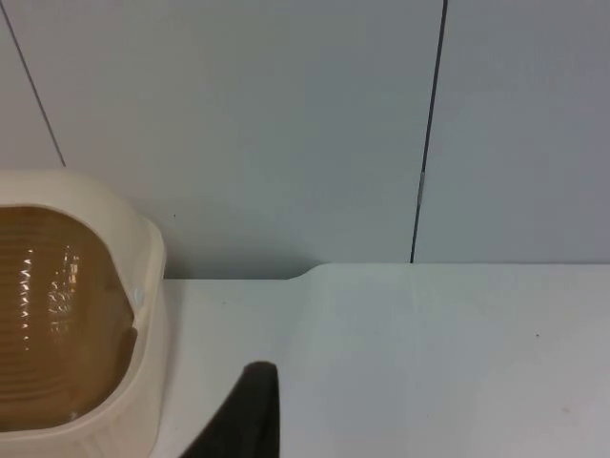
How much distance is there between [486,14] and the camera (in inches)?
19.86

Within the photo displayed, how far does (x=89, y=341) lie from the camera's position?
46.1cm

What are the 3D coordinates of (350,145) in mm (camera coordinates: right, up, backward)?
(48, 105, -610)

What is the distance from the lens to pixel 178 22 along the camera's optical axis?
1.711 ft

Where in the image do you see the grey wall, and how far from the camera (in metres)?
(287, 125), 0.596 metres

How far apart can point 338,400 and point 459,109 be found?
31.7cm

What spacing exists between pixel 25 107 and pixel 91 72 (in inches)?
3.43

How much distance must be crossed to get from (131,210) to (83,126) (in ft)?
0.406

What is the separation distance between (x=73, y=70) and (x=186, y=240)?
0.798 ft

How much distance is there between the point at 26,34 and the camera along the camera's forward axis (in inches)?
21.13

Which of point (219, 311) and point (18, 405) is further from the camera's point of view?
point (219, 311)

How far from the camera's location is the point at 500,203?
0.663 metres

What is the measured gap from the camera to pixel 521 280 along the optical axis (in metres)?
0.717

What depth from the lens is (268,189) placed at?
660mm

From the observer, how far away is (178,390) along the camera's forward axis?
616 millimetres

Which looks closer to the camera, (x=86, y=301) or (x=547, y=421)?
(x=86, y=301)

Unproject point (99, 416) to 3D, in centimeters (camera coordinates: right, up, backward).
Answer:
(-15.6, -13.1, -44.8)

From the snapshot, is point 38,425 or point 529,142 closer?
point 38,425
